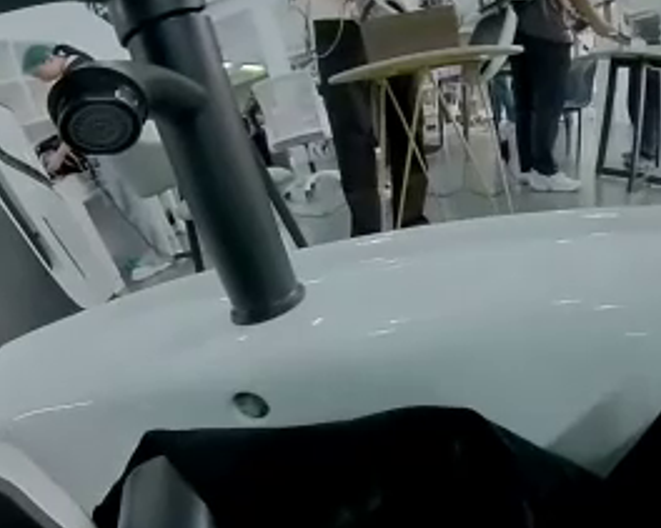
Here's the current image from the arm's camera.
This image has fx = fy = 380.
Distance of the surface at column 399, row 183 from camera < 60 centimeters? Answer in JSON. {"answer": false}
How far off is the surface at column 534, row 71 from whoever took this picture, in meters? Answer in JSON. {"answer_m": 1.980}
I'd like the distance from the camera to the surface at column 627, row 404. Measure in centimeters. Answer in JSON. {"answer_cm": 12.4}
